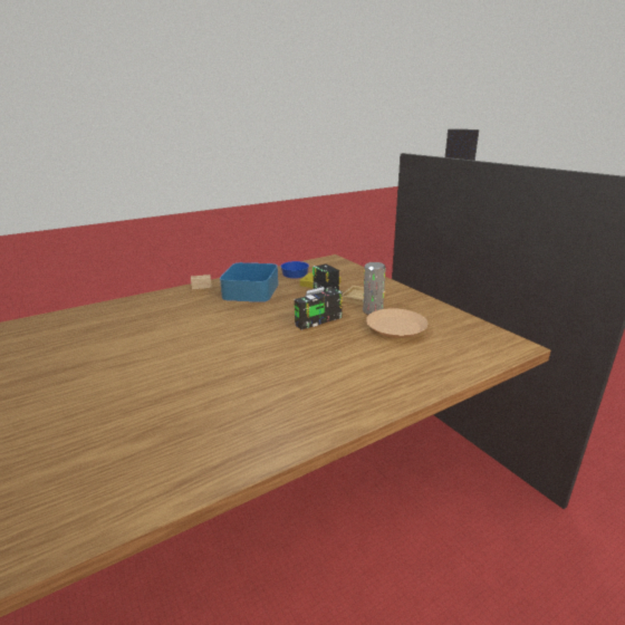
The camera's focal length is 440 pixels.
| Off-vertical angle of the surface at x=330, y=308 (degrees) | 0 |
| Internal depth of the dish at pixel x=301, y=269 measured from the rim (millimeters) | 27 |
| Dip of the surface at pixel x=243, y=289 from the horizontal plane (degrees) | 90 |
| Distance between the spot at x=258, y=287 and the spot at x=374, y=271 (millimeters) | 335 |
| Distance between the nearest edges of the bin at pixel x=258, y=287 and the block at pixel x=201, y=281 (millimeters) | 58 |
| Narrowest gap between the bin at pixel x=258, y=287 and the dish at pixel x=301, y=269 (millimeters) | 51 |
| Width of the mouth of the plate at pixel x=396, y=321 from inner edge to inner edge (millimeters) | 146 |
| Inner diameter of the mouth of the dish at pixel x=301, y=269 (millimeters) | 89 |
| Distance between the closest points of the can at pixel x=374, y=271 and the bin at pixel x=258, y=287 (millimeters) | 274 |
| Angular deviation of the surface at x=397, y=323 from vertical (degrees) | 89 |
